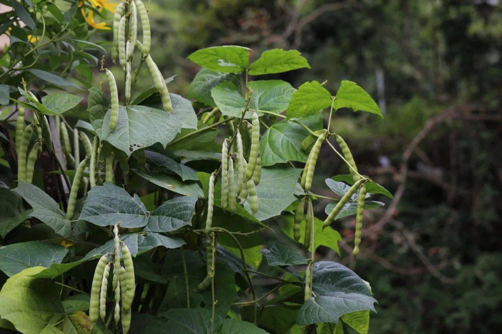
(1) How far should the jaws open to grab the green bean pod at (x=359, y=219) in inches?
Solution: The green bean pod at (x=359, y=219): about 0.4 inches.
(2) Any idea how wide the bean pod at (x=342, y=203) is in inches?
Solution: Looks like 0.4 inches.
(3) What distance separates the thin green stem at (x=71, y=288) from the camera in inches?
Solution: 43.8 inches, roughly.
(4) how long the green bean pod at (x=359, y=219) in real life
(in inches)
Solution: Maybe 4.0 inches.
